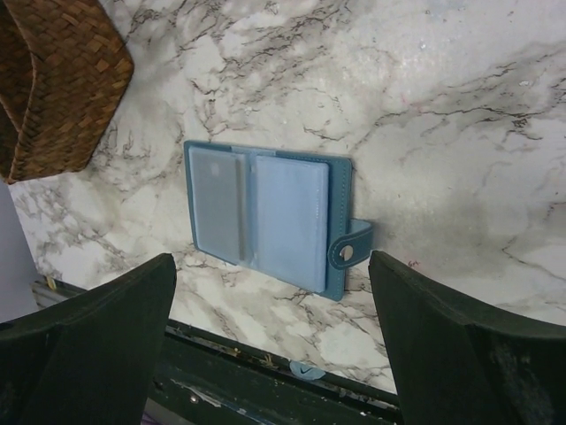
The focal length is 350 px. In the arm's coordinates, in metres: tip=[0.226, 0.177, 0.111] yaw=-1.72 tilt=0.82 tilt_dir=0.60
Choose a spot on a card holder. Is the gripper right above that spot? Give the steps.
Card holder: at (270, 210)
Spot straight below the gripper: (364, 206)
Offset right in the picture ≈ -0.070 m
Offset up in the picture ≈ -0.012 m
Picture right, in the arm's axes = (cos(yaw), sin(yaw)) = (cos(-1.72), sin(-1.72)) = (-0.149, -0.989)
Picture up, in the arm's axes = (-sin(yaw), cos(yaw)) = (0.989, -0.149)
Move = offset right * picture right + offset up * picture up = -0.070 * (-0.149, -0.989) + (-0.012) * (0.989, -0.149) = (-0.001, 0.071) m
Target = tip + move = (0.226, 0.177) + (-0.001, 0.071) = (0.225, 0.248) m
Length of the move = sqrt((-0.001)^2 + 0.071^2) = 0.071 m
Lined up (within 0.02 m)? 0.071 >= 0.02, so no
